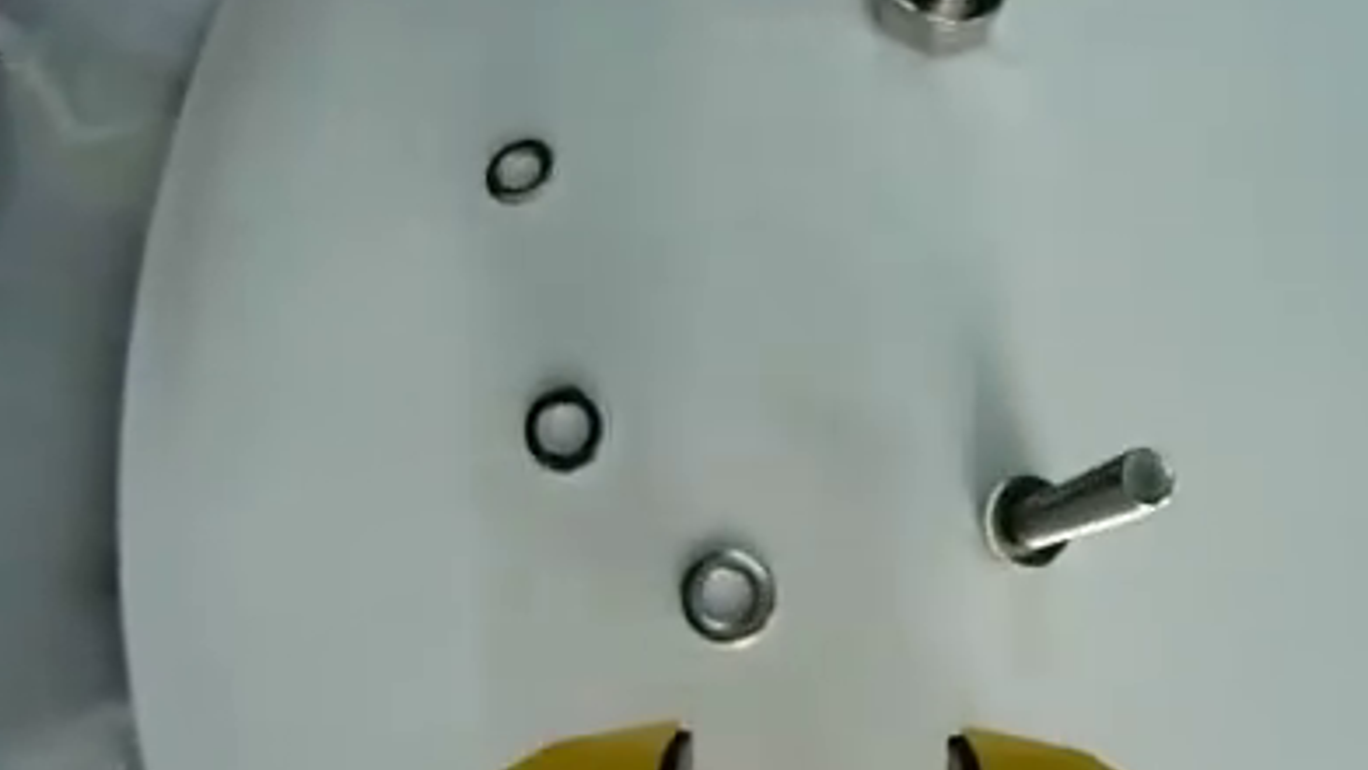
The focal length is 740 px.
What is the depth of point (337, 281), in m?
0.17
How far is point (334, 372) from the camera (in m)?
0.16
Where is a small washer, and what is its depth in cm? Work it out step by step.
Location: (725, 589)
Edge pixels: (696, 630), (760, 565)
Size in the image = √((760 - 696)² + (630 - 565)²) = 91 px
Physical size ≈ 1.9 cm
Depth = focal length × physical size / size in the image = 740 × 1.9 / 91 = 15.5 cm
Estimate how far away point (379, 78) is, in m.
0.18
